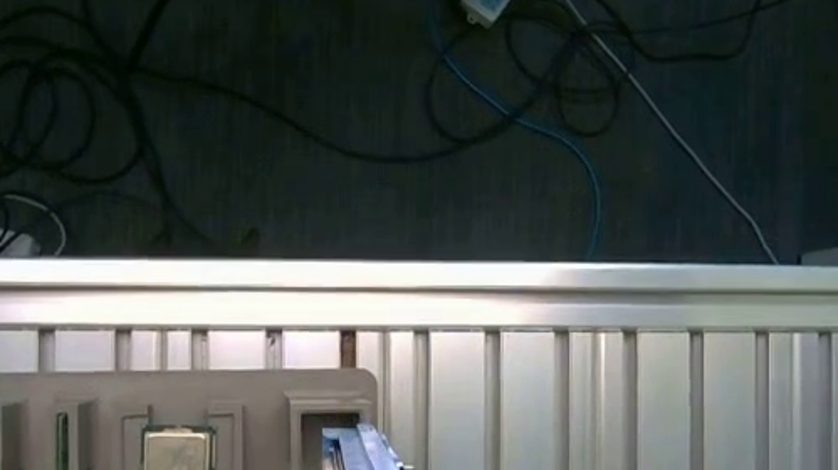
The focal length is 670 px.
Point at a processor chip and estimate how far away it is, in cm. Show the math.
Location: (177, 452)
Edge pixels: (143, 461), (212, 463)
Size in pixels = sqrt((212 - 143)^2 + (463 - 461)^2) = 69 px
Actual size ≈ 3.4 cm
Distance from the camera = focal length * actual size / size in pixels = 670 * 3.4 / 69 = 33.0 cm
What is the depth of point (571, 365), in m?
0.368
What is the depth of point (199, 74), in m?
1.157
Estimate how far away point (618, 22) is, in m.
1.220
